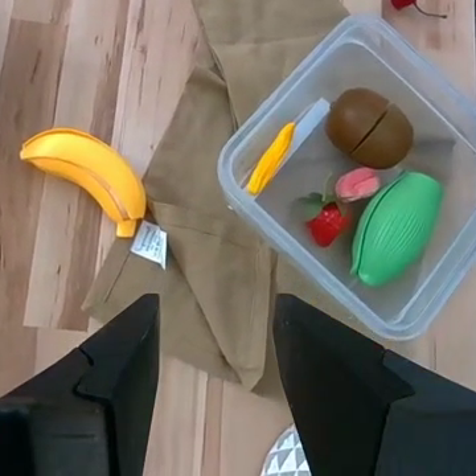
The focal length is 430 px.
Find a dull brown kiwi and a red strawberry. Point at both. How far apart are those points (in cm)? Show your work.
Dull brown kiwi: at (369, 126), depth ≈ 30.8 cm
Red strawberry: at (328, 222), depth ≈ 31.0 cm
Difference in the image plane ≈ 7.5 cm
Depth difference = 31.0 - 30.8 = 0.2 cm
Total distance = √(difference in the image plane² + depth difference²) = √(7.5² + 0.2²) = 7.5 cm
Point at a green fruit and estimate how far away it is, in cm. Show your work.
Position in the image: (398, 220)
Edge pixels: (368, 283), (423, 173)
Span in the image = √((423 - 368)² + (283 - 173)²) = 123 px
True span ≈ 9.1 cm
Distance from the camera = focal length · true span / span in the image = 430 · 9.1 / 123 = 31.8 cm
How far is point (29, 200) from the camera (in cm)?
30.9
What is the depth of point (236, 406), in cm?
30.9
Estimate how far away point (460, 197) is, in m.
0.34
